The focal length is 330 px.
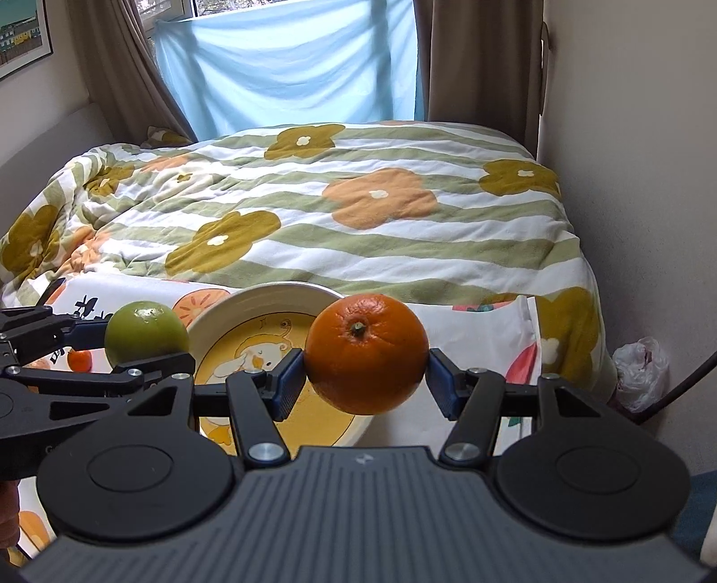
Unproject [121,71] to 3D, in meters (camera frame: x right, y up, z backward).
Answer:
(-1.266, 1.076, -1.156)

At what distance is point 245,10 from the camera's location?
1.105 m

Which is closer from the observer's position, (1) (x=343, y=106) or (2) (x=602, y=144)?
(2) (x=602, y=144)

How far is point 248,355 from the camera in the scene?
12.06 inches

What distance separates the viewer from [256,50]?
1.248 m

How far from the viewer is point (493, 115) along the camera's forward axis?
1204mm

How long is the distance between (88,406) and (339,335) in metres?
0.106

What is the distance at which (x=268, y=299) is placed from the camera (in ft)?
1.097

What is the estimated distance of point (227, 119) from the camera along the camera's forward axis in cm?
149.9

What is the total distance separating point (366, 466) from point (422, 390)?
23.6 cm

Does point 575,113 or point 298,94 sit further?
point 298,94

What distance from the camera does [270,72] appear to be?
52.24 inches

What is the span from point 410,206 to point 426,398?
0.589 m

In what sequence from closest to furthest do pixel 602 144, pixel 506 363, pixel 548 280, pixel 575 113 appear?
1. pixel 506 363
2. pixel 548 280
3. pixel 602 144
4. pixel 575 113

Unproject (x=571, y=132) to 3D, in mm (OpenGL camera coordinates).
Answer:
(697, 477, -883)

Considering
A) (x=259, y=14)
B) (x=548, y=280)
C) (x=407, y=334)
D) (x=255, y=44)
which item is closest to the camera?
(x=407, y=334)

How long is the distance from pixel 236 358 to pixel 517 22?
1384 millimetres

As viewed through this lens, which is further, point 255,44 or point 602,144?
point 255,44

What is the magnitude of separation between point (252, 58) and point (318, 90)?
37.5 cm

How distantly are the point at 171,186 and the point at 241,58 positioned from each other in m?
0.782

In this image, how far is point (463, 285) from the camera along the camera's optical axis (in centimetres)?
58.3

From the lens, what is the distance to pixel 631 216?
0.613 m

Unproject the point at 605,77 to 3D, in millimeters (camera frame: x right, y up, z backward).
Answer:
(663, 540, -603)
